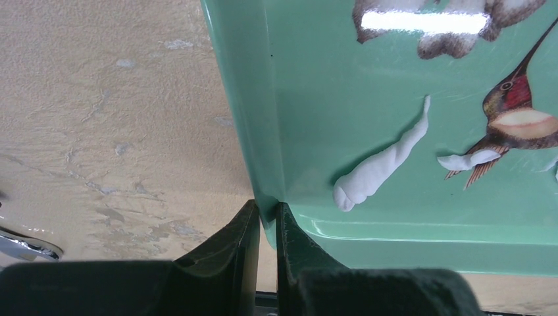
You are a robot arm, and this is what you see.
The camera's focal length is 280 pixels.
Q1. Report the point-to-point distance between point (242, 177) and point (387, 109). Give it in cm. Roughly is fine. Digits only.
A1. 8

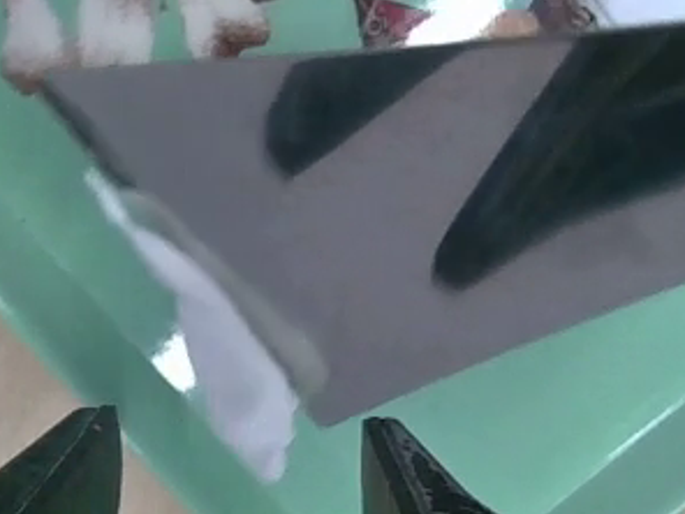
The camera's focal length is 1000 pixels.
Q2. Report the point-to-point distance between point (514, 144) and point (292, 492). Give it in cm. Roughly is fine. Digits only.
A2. 12

